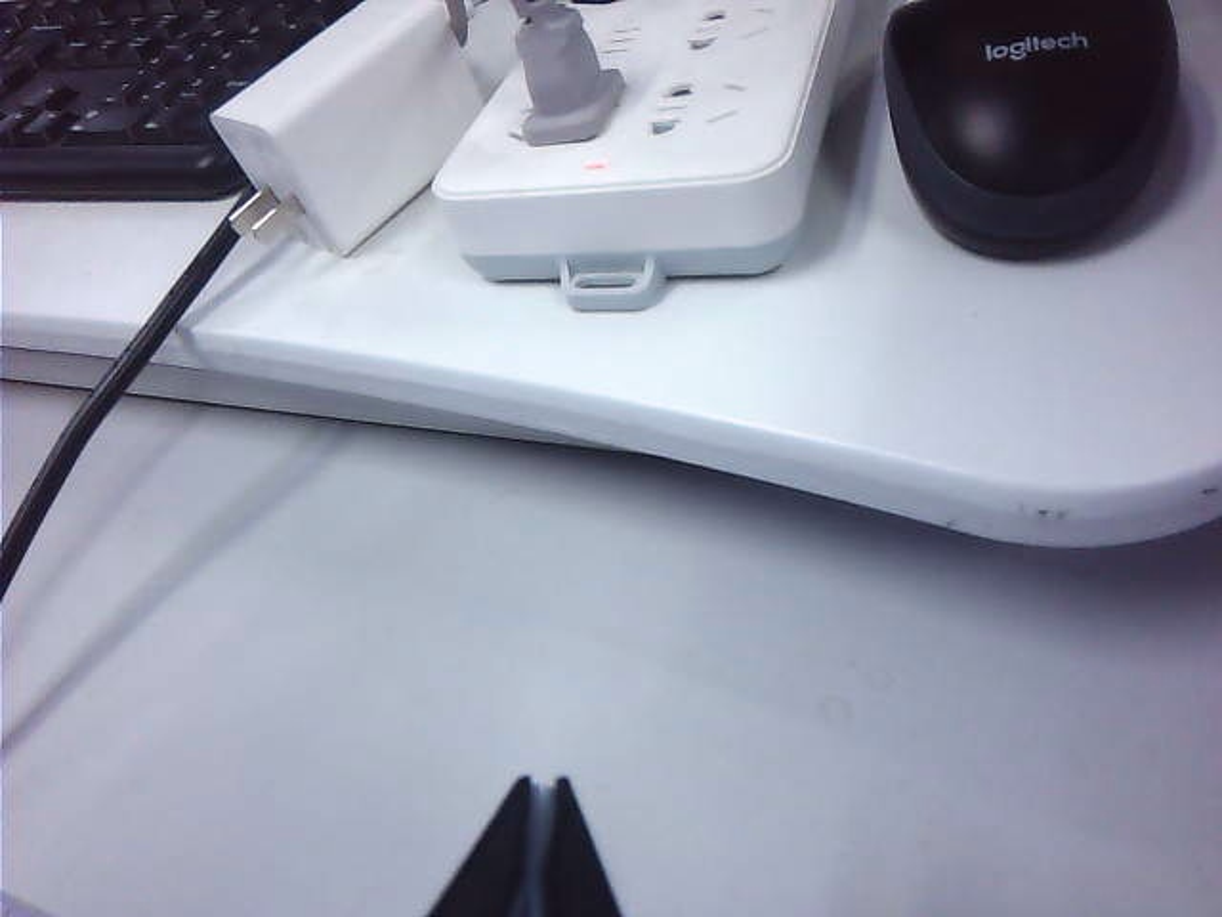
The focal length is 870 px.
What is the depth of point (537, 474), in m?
0.26
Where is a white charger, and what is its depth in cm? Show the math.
Position in the image: (340, 134)
Endpoints: (235, 216), (459, 50)
Apparent span = √((459 - 235)² + (216 - 50)²) = 279 px
True span ≈ 8.2 cm
Depth = focal length × true span / apparent span = 870 × 8.2 / 279 = 25.6 cm
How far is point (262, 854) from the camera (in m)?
0.20
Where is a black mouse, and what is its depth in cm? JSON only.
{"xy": [1028, 106], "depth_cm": 17.9}
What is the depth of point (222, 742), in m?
0.22
